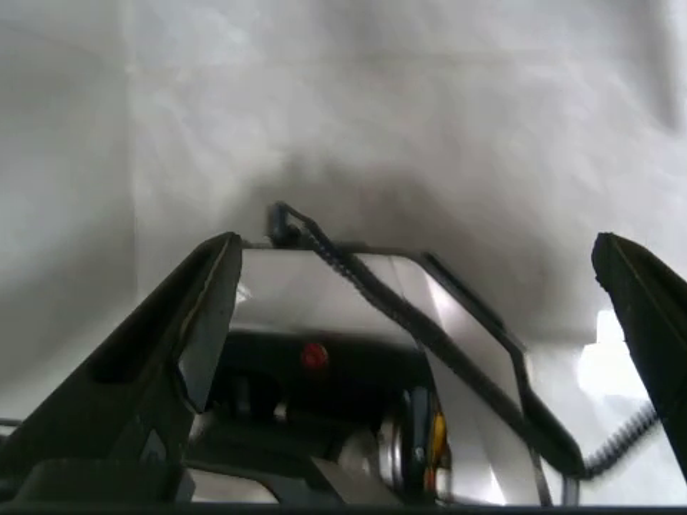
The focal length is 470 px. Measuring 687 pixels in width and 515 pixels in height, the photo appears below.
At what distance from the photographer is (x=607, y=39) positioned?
23.21 inches

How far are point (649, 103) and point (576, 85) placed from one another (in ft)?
0.316

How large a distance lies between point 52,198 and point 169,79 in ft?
0.902

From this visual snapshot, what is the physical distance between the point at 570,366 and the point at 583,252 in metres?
0.176

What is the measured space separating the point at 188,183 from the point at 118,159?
0.136 m

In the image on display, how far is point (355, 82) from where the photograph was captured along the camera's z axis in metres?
0.723

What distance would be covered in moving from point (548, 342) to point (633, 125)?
1.077ft

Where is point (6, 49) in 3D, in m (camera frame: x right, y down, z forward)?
(-0.463, -0.289, 0.690)

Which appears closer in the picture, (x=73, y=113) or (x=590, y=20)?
(x=590, y=20)

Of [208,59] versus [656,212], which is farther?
[208,59]

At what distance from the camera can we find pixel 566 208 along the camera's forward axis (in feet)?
2.098

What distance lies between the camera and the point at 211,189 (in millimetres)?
840

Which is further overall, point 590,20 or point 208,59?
point 208,59

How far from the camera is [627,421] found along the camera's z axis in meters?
0.673

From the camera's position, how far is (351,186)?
74.4 cm

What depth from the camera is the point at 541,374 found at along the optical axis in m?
0.694

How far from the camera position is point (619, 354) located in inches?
25.36

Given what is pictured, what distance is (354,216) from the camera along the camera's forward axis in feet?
2.452

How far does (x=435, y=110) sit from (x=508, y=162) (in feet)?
0.432

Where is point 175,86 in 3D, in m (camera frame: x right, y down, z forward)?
(-0.290, -0.298, 0.842)

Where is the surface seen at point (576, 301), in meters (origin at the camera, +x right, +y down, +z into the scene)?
(0.339, 0.064, 0.657)
